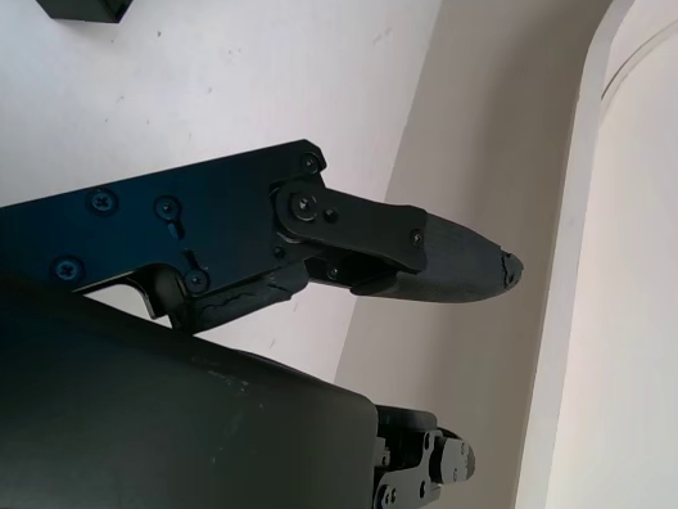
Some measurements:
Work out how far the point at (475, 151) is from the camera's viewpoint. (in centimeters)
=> About 92.7 cm
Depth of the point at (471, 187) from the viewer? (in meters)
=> About 0.906 m
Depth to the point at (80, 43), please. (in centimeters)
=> About 24.2 cm
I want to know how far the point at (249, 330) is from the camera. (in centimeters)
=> About 45.8 cm
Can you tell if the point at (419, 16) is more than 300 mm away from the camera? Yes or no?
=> Yes
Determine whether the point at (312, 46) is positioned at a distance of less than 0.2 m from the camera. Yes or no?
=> No
